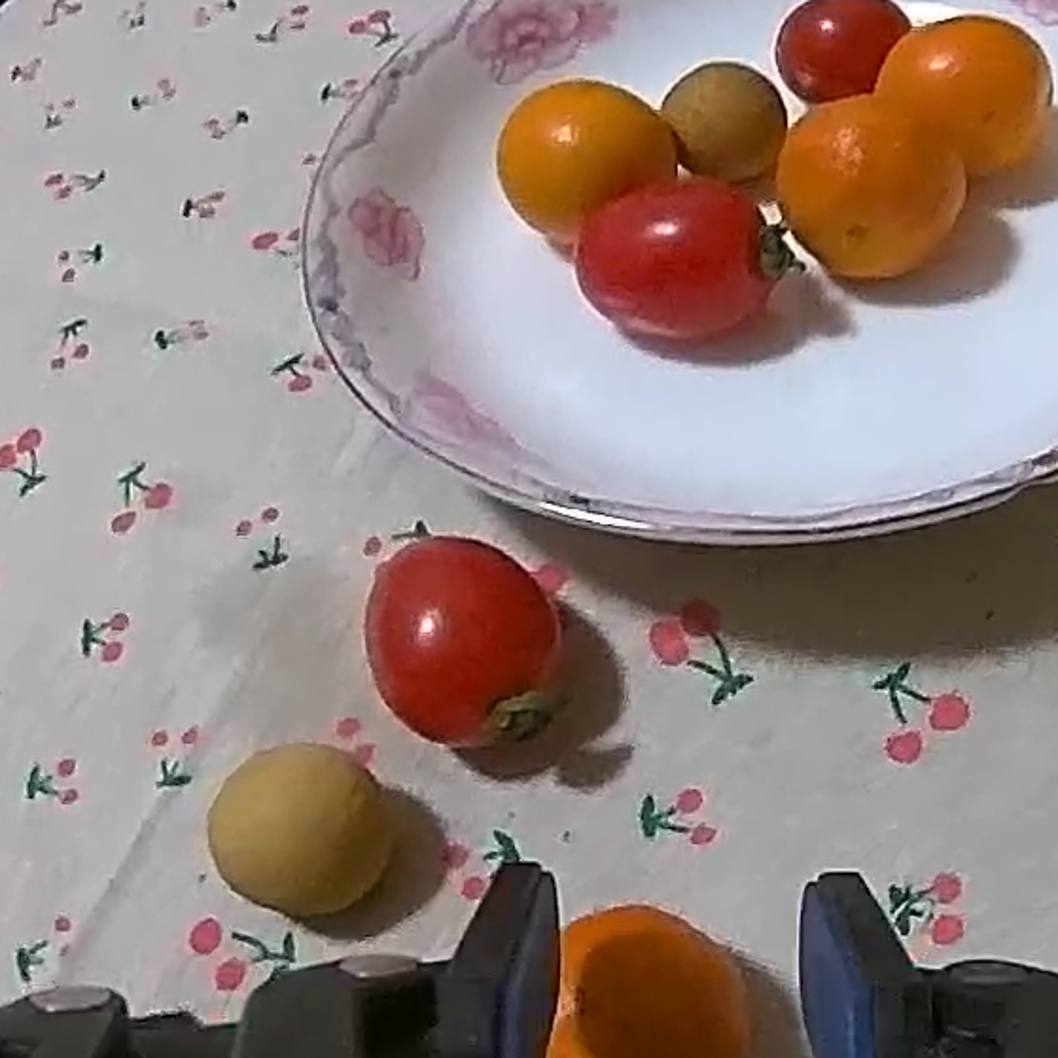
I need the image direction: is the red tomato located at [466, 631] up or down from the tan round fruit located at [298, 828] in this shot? Up
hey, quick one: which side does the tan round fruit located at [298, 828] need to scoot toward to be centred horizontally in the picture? Right
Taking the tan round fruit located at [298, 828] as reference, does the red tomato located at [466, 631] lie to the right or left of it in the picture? Right
